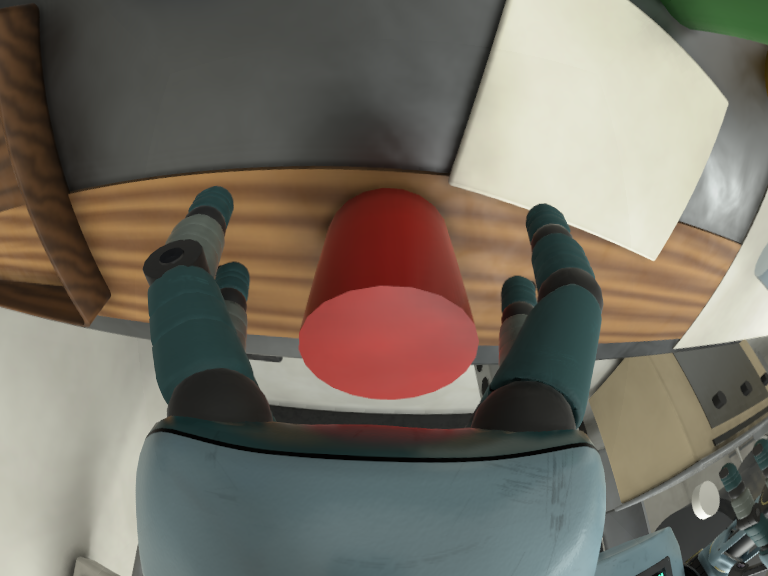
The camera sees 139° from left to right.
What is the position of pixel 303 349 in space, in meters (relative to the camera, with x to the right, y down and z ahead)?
(-0.036, 0.027, 0.135)

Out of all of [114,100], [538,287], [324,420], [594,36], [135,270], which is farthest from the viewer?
[324,420]

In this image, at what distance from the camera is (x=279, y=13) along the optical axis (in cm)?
11.6

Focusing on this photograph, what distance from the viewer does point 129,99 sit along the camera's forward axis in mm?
134

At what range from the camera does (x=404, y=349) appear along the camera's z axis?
13.4 cm

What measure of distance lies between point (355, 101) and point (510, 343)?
0.471 feet

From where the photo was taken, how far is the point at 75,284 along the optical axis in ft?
0.610

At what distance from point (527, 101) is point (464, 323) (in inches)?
4.91

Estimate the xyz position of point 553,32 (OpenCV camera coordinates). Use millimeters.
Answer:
(90, -135, 112)

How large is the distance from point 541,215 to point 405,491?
0.348ft

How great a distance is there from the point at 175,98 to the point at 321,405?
1.915m

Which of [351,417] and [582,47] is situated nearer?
[582,47]

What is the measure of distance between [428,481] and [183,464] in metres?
0.030

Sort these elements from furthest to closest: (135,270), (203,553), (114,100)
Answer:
(135,270), (114,100), (203,553)

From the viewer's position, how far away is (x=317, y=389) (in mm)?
1715

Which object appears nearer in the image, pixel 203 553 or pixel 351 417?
pixel 203 553

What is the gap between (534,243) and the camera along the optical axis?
0.100 metres

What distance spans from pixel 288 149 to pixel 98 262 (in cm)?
22.5

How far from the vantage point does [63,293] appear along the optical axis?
0.757 ft

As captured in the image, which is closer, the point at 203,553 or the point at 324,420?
the point at 203,553

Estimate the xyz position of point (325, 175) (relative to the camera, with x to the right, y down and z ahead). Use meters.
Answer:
(-0.034, -0.066, 0.175)

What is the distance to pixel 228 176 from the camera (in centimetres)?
17.2

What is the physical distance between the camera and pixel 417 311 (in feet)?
0.392
